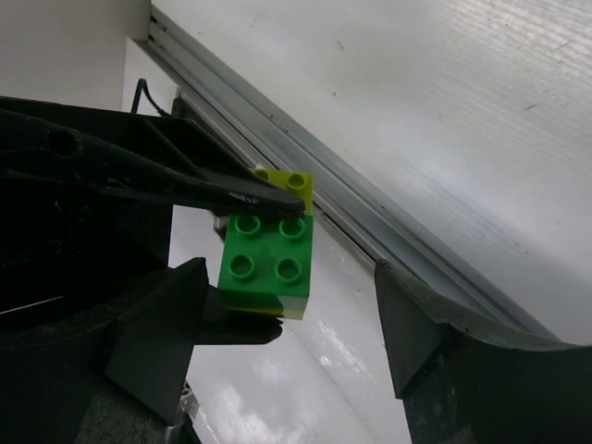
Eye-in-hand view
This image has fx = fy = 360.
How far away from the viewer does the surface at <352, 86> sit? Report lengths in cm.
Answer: 31.1 cm
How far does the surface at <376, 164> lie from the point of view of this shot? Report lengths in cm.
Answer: 30.7 cm
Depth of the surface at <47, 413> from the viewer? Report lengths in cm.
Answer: 6.1 cm
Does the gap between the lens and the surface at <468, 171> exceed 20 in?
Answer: no
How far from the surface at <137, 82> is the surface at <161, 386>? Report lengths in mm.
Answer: 638 mm
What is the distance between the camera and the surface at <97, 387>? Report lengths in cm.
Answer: 7.2 cm
